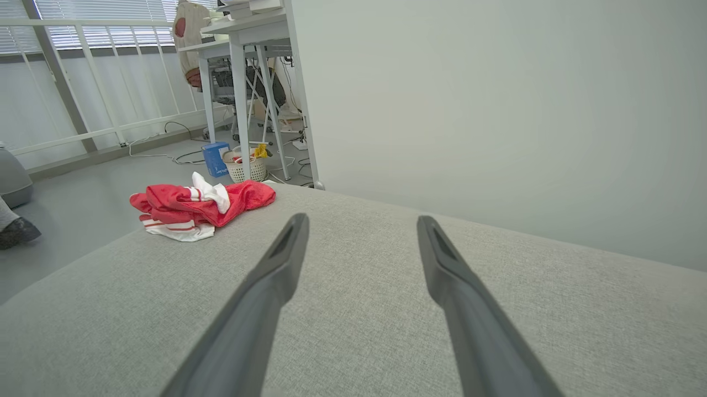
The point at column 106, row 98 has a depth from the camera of 240.1 cm.
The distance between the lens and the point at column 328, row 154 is 83.3 cm.
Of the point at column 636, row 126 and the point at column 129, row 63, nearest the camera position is the point at column 636, row 126.
